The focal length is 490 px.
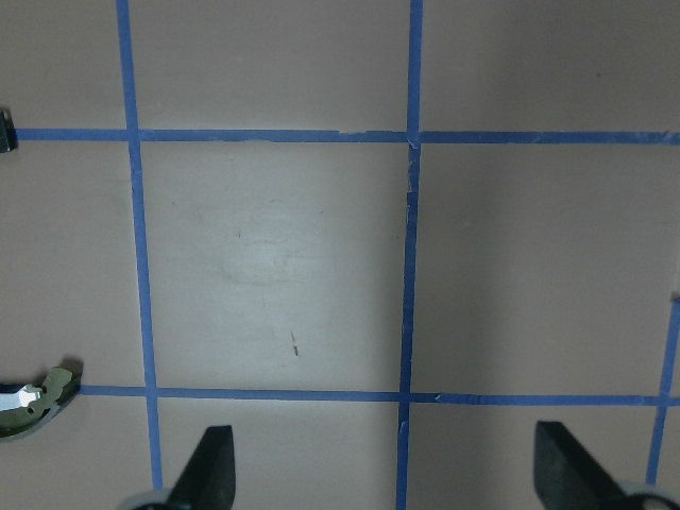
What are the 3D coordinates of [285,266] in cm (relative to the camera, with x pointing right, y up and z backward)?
(-5.2, -0.8, -44.2)

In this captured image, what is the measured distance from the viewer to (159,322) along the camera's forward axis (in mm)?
456

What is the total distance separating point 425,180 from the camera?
0.42m

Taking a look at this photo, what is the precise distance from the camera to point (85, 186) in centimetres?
43.2

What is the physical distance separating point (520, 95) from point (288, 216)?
219mm

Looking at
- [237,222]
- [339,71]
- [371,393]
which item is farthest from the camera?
[371,393]

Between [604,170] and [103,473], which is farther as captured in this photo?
[103,473]

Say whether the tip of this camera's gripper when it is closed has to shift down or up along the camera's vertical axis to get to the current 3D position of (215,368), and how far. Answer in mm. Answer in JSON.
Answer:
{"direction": "down", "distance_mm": 47}

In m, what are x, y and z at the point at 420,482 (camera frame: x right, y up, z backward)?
(0.076, -0.222, -0.483)

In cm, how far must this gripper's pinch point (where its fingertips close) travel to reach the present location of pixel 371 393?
31.4

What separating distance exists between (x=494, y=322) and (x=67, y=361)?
1.317 feet

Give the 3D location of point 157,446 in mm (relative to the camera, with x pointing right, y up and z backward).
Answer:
(-181, -186, -482)

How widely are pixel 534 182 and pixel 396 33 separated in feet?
0.56

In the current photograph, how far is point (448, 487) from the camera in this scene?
1.585 ft

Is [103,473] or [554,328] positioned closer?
[554,328]

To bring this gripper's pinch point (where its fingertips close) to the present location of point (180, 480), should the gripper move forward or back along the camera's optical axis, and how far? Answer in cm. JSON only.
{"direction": "back", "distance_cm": 4.6}

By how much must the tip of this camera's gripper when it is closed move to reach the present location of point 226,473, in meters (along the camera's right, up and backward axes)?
(-0.045, -0.003, 0.023)

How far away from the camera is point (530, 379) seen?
45.8 cm

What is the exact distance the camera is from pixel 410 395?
46.5 cm

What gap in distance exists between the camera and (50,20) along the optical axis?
15.95 inches

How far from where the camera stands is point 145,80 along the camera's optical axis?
0.41 metres

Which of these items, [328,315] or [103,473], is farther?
[103,473]

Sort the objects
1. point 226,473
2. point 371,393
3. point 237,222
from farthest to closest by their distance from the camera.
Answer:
point 371,393 > point 237,222 > point 226,473

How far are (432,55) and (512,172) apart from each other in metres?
0.12

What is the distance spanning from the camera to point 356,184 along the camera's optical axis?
16.77 inches

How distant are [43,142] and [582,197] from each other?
1.536 feet

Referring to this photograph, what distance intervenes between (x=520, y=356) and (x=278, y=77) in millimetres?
327
